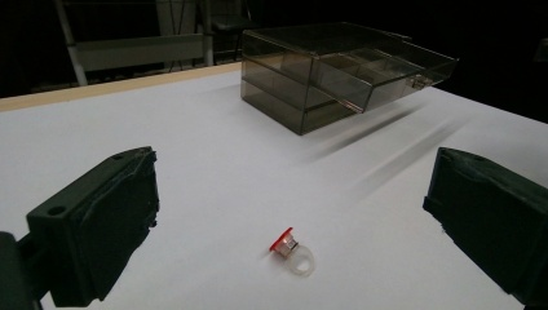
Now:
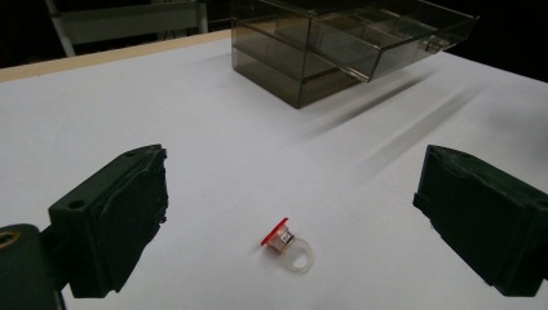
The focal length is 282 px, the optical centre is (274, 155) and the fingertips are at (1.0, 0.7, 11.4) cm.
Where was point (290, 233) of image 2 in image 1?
[295, 241]
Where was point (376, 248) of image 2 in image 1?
[372, 256]
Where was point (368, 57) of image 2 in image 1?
[362, 92]
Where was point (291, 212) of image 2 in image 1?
[294, 224]
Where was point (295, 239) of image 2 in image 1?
[299, 246]
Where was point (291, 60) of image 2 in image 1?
[294, 92]
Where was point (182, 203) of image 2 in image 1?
[193, 215]
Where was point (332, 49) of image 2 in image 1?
[331, 84]
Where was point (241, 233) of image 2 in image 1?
[250, 240]
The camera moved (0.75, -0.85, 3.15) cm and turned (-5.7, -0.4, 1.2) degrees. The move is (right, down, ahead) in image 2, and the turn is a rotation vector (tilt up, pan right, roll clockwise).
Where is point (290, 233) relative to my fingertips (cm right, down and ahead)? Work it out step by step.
Match in image 1: (295, 241)
Lens distortion: small
Without the rotation = (295, 241) rotated by (5.7, 0.4, -1.2) degrees = (298, 211)
Shift in y = 211 - 233 = -22 px
Pixels from centre = 211 - 155 = 56 px
Depth = (focal length · move down - pixels from centre · move ahead) / shift = (282 · (-0.85) - 56 · 3.15) / (-22) = (-239.7 - 176.4) / (-22) = -416.1 / (-22) = 18.9 cm
Right of the camera = (x - centre x) · depth / focal length = (290 - 274) · 18.9 / 282 = 1.1 cm
Down from the camera = (y - centre y) · depth / focal length = (233 - 155) · 18.9 / 282 = 5.2 cm
From the fingertips = (right, down, depth) - fingertips = (1.1, 5.2, 18.9) - (1.0, 0.7, 11.4) = (0.1, 4.5, 7.5) cm
Would the fingertips close on that exact spot? no
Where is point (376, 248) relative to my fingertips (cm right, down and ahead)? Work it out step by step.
Match in image 1: (372, 256)
Lens distortion: small
Without the rotation = (372, 256) rotated by (5.7, 0.4, -1.2) degrees = (373, 224)
Shift in y = 224 - 248 = -24 px
Pixels from centre = 224 - 155 = 69 px
Depth = (focal length · move down - pixels from centre · move ahead) / shift = (282 · (-0.85) - 69 · 3.15) / (-24) = (-239.7 - 217.35) / (-24) = -457.05 / (-24) = 19.0 cm
Right of the camera ≈ 7.0 cm
Down from the camera ≈ 6.4 cm
From the fingertips = (right, down, depth) - fingertips = (7.0, 6.4, 19.0) - (1.0, 0.7, 11.4) = (6.0, 5.7, 7.6) cm
Would the fingertips close on that exact spot? no
